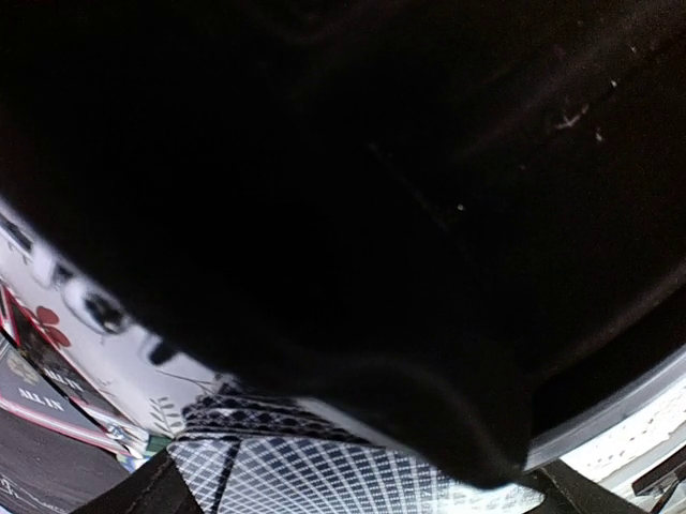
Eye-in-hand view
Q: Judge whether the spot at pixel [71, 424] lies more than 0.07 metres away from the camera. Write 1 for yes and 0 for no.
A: 1
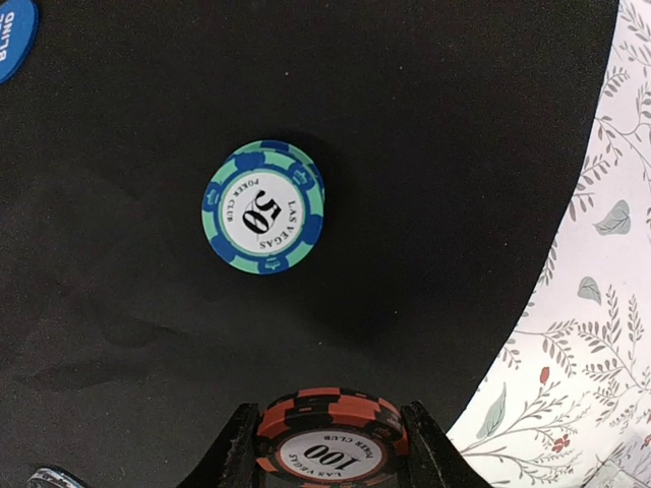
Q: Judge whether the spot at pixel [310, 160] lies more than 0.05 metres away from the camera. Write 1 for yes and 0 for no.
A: 1
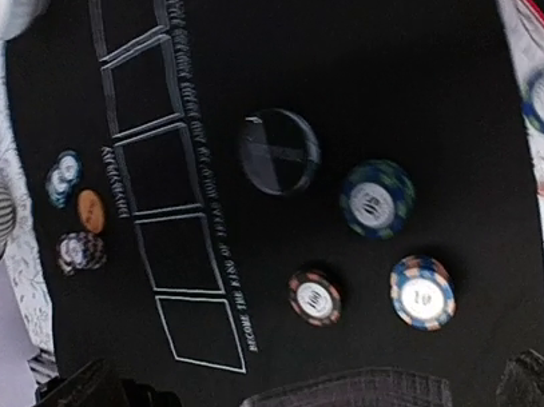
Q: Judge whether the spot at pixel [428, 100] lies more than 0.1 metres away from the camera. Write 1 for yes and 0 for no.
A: 1
